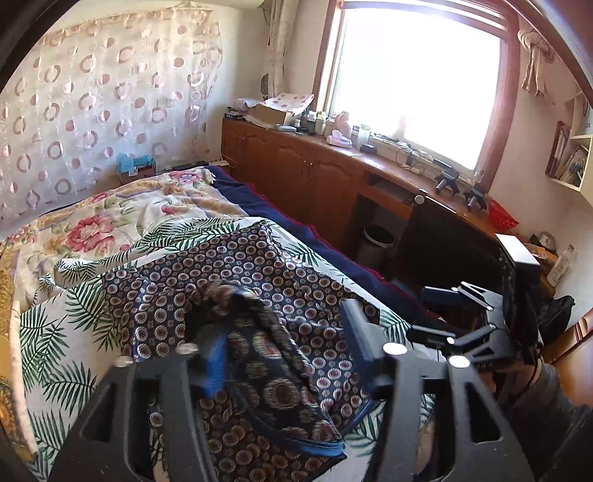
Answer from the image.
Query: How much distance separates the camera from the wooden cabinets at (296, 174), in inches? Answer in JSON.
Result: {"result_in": 60.4}
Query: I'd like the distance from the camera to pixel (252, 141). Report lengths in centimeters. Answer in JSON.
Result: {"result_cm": 170.4}
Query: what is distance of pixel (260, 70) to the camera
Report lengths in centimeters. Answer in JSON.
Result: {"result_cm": 173.3}
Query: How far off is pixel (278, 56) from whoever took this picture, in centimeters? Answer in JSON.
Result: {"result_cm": 146.5}
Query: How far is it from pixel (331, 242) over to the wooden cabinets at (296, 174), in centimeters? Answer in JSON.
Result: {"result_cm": 53.5}
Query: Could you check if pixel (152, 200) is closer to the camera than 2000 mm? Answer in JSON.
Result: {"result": true}
